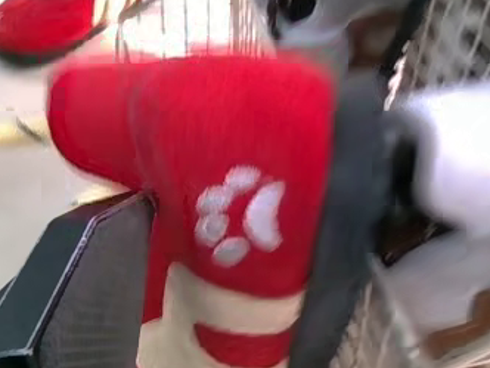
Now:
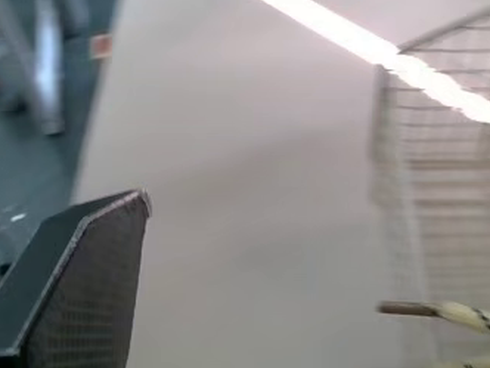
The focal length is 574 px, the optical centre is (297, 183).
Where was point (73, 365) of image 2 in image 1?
on the gripper
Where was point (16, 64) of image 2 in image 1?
out of view
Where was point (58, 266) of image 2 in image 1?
on the gripper
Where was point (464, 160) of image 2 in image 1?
hidden
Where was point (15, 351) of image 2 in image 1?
on the gripper
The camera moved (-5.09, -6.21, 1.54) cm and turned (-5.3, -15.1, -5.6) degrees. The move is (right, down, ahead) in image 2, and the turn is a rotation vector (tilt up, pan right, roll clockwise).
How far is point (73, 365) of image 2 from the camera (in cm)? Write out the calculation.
Same point in image 1: it moves with the camera, so can't triangulate
Estimated depth: about 7.0 cm
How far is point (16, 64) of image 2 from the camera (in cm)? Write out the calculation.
Same point in image 1: out of view, so can't triangulate
Estimated depth: about 124.3 cm
